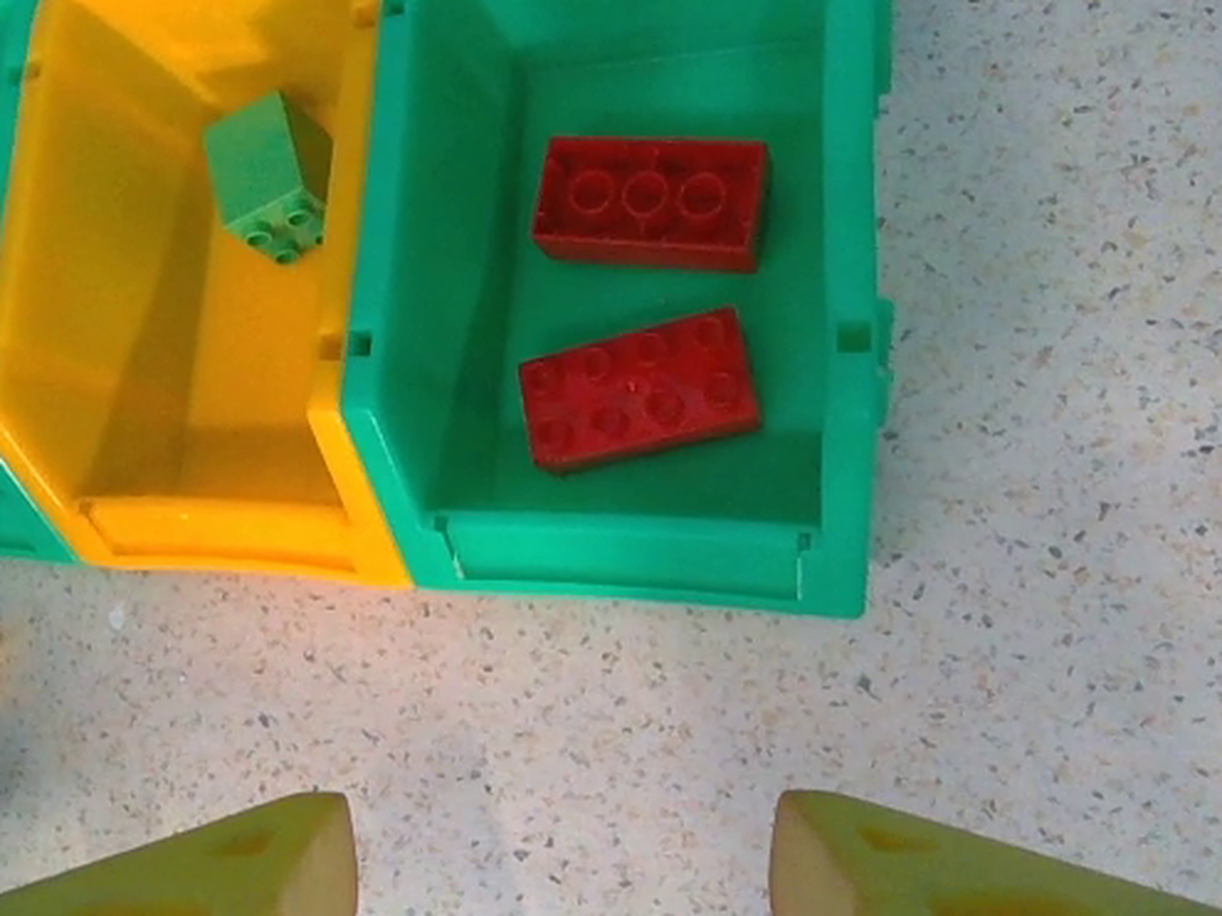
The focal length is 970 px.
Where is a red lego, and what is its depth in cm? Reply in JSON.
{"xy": [660, 386], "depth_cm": 26.5}
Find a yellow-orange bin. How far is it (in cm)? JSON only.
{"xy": [156, 396], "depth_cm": 32.7}
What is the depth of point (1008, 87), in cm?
26.8
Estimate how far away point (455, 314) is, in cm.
26.5
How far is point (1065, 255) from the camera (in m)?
0.257
